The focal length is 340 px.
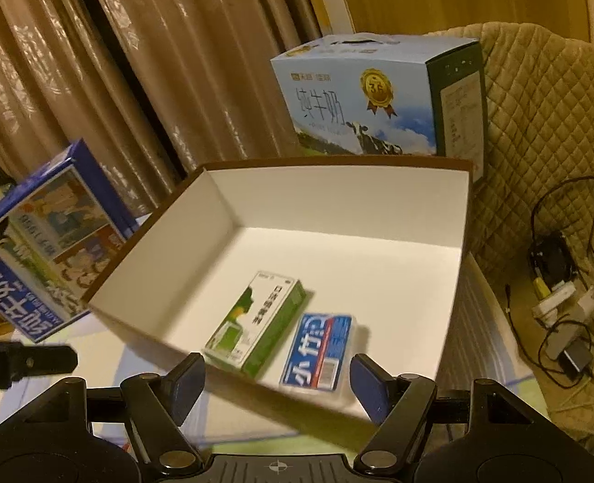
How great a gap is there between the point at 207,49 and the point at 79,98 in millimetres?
601

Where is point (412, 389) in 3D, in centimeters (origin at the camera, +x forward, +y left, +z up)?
(8.3, -3.2, -3.9)

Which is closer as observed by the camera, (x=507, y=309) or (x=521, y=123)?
(x=521, y=123)

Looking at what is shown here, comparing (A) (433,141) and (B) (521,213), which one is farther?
(B) (521,213)

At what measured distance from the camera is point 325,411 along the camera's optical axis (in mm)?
174

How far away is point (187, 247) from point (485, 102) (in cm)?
42.9

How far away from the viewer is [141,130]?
50.53 inches

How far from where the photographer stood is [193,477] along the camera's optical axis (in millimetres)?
48

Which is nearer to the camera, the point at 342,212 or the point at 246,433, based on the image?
the point at 246,433

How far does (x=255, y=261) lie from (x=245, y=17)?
1.047 metres

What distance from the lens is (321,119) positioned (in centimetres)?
46.6

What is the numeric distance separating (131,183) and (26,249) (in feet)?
4.000

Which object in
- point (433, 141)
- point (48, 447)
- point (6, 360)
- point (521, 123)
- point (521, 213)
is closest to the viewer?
point (48, 447)

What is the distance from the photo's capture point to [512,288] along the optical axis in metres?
0.628

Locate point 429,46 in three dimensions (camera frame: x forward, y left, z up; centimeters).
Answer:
(31.2, -14.4, 21.4)

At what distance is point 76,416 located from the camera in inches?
2.31

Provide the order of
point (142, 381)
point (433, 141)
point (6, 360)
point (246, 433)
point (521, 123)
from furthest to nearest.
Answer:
point (521, 123), point (433, 141), point (246, 433), point (6, 360), point (142, 381)

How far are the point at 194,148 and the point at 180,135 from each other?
0.089 meters

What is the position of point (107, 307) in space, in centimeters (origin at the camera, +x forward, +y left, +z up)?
(33.4, 20.9, -7.0)

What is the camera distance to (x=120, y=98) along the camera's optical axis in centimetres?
116.6

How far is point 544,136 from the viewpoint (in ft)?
1.600

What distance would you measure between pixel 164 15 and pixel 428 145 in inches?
47.44

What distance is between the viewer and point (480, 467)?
0.047 metres
